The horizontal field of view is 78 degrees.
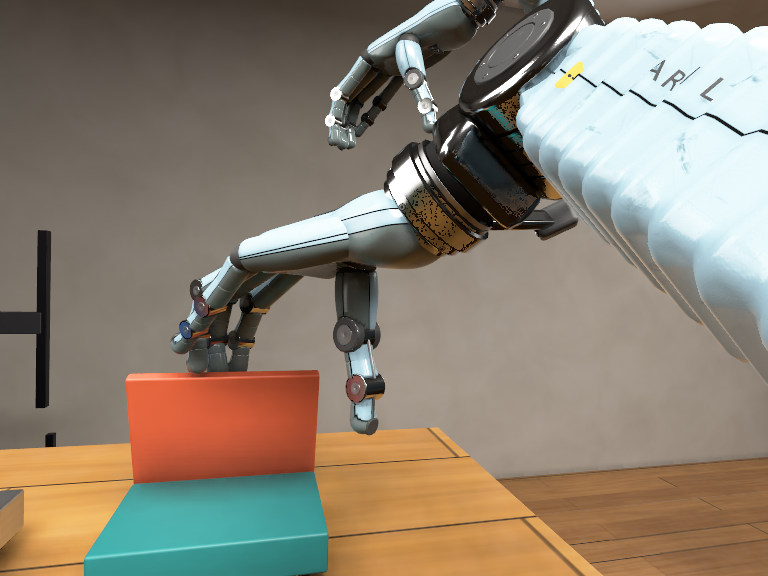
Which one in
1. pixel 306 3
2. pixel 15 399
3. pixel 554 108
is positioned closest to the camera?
pixel 554 108

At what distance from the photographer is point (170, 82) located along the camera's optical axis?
2.365 m

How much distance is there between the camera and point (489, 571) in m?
0.330

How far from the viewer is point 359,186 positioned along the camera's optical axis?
260.1 cm

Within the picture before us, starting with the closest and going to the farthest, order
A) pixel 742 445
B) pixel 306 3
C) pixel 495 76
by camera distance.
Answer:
1. pixel 495 76
2. pixel 306 3
3. pixel 742 445

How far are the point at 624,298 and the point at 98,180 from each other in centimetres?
306.6

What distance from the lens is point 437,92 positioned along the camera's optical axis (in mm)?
2694

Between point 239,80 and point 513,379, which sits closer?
point 239,80

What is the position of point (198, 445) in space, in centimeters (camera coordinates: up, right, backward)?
(-12.3, -14.5, -36.9)

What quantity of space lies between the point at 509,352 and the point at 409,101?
156.8cm

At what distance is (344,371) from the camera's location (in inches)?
102.58

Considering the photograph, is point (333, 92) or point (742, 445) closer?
point (333, 92)

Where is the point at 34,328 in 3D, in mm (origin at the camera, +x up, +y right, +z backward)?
(-113, -974, -1319)

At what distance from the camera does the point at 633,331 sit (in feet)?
9.972

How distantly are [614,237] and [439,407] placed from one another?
8.894 feet

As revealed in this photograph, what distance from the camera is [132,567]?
0.275m

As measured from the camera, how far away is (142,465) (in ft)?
1.194

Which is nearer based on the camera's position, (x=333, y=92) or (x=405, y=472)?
(x=405, y=472)

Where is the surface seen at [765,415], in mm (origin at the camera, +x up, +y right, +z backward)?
(-892, 2669, -3311)

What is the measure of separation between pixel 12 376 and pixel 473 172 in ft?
8.991

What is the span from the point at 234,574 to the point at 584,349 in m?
2.996

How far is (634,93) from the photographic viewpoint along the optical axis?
131mm

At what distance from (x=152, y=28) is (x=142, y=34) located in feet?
0.188
